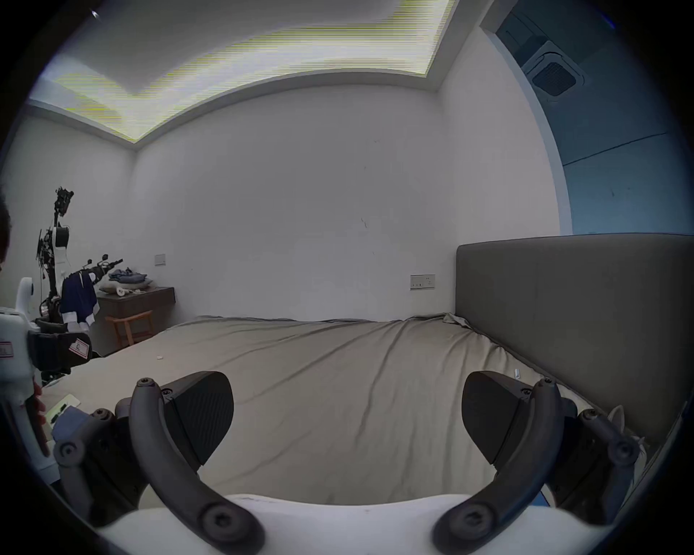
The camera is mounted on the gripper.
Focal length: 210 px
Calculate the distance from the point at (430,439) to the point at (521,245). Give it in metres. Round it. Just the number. 0.79
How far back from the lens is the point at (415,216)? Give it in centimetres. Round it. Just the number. 129
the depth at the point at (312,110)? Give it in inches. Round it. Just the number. 48
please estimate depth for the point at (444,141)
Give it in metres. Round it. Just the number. 1.21
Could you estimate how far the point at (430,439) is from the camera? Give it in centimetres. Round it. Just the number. 36
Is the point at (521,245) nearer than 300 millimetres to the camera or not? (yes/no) no
